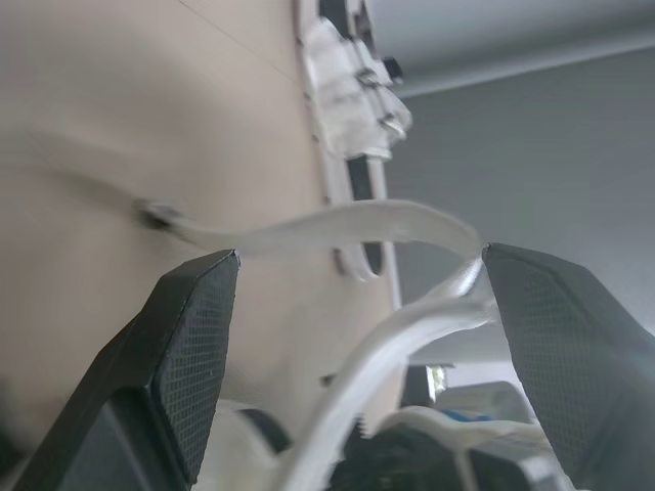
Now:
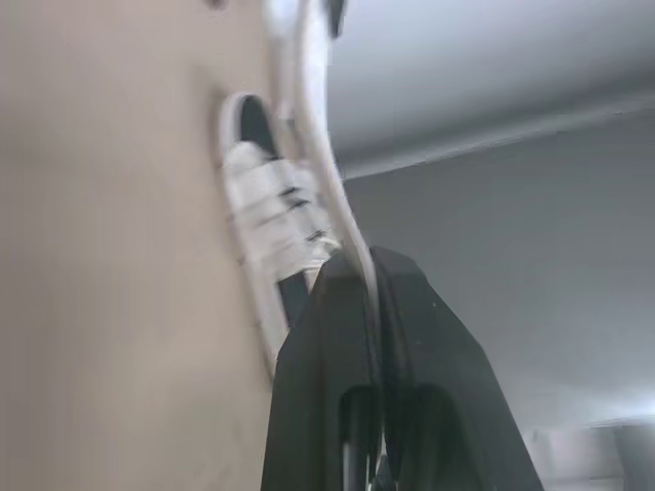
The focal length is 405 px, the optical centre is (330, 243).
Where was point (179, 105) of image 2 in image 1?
out of view
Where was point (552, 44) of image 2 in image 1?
out of view
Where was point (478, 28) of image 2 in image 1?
out of view
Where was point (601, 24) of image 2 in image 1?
out of view
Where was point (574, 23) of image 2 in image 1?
out of view
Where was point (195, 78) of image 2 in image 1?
out of view
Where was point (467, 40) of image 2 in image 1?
out of view
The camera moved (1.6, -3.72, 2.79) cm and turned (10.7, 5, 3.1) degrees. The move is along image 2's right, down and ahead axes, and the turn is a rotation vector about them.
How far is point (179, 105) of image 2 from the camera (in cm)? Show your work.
Match in image 1: out of view, so can't triangulate
Depth by eye ≈ 26.8 cm
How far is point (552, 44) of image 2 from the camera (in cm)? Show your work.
Match in image 1: out of view, so can't triangulate
Depth by eye ≈ 90.4 cm
